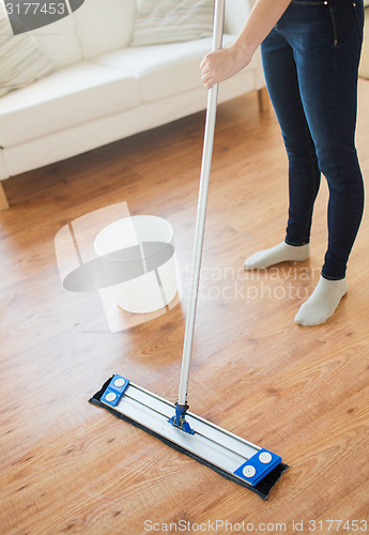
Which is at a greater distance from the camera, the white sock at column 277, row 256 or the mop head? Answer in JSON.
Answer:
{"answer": "white sock"}
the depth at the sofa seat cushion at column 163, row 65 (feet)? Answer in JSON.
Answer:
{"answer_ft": 11.7}
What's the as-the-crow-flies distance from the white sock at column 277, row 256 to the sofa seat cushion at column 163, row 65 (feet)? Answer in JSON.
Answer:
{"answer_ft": 4.0}
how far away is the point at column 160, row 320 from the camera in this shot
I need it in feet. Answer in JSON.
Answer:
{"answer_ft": 8.8}
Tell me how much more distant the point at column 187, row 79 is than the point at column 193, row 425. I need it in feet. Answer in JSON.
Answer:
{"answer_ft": 4.6}
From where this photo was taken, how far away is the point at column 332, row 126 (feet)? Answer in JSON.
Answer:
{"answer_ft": 7.3}
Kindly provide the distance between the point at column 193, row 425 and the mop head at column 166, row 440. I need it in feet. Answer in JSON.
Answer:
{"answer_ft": 0.3}
